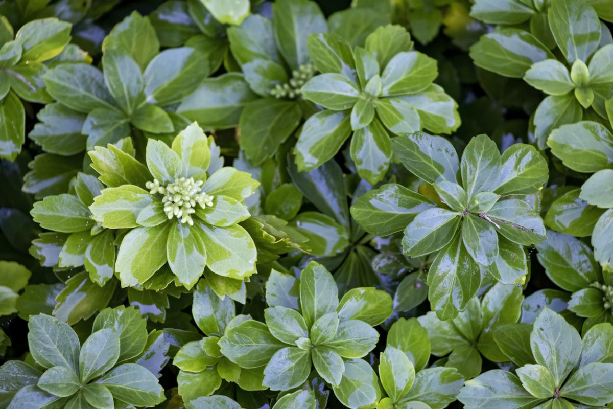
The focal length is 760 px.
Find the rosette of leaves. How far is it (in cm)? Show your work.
Pixel: (462, 213)
Edge pixels: (353, 206), (540, 219)
Size in the image = sqrt((540 - 353)^2 + (219 - 206)^2) = 187 px
Physical size: about 11.9 cm
Distance from the camera = focal length * physical size / size in the image = 760 * 11.9 / 187 = 48.4 cm
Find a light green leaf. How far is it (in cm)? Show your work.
Pixel: (555, 344)
Edge pixels: (544, 308), (565, 378)
Size in the image = sqrt((565 - 544)^2 + (378 - 308)^2) = 73 px
Physical size: about 4.6 cm
Distance from the camera = focal length * physical size / size in the image = 760 * 4.6 / 73 = 47.9 cm
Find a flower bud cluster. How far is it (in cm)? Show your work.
Pixel: (181, 197)
Edge pixels: (145, 186), (211, 205)
Size in the image = sqrt((211 - 145)^2 + (205 - 186)^2) = 69 px
Physical size: about 4.3 cm
Distance from the camera = focal length * physical size / size in the image = 760 * 4.3 / 69 = 47.4 cm
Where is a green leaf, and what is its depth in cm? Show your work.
Pixel: (509, 52)
Edge pixels: (470, 52), (550, 52)
Size in the image = 550 - 470 = 80 px
Physical size: about 6.0 cm
Distance from the camera = focal length * physical size / size in the image = 760 * 6.0 / 80 = 57.0 cm
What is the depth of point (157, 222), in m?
0.48
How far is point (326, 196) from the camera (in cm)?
58.2
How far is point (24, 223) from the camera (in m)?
0.60
